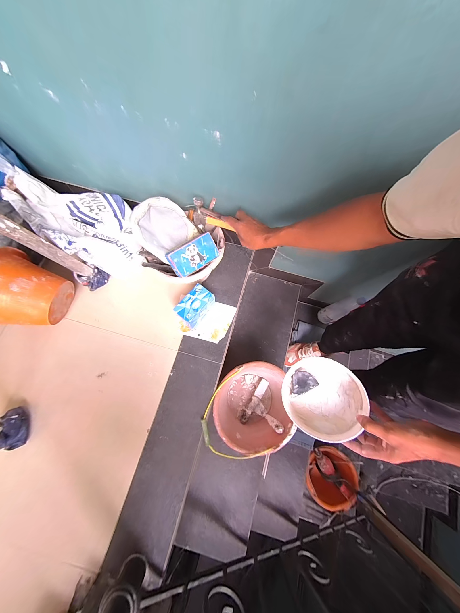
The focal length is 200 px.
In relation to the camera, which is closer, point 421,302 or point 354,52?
point 354,52

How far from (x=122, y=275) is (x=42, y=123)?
45.0 cm

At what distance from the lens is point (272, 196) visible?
1.890ft

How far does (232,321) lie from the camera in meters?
0.74

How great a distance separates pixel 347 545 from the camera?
905 mm

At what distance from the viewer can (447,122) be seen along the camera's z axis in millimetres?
345

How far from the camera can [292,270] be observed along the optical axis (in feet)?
3.01

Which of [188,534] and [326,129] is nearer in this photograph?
[326,129]

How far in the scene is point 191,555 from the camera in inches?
26.48

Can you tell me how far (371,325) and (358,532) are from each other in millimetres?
1200

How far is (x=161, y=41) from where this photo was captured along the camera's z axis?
0.35m

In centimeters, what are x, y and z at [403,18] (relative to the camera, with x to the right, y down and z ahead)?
(23.5, -39.0, 26.9)

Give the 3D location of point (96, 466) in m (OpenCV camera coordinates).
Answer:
(-0.398, 0.479, 0.593)

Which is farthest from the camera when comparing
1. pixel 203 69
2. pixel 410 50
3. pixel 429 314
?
pixel 429 314

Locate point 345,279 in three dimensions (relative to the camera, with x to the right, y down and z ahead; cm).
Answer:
(50.4, -11.7, 86.6)

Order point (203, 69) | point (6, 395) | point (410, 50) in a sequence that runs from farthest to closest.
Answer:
point (6, 395), point (203, 69), point (410, 50)

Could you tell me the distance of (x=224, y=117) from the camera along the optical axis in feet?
1.39

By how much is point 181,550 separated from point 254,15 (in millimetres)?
1356

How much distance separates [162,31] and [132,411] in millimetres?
885

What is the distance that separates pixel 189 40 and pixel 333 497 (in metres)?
1.67

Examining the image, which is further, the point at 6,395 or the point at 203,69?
the point at 6,395

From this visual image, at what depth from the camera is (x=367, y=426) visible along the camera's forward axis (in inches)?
15.46

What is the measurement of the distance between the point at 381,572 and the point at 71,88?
6.322ft
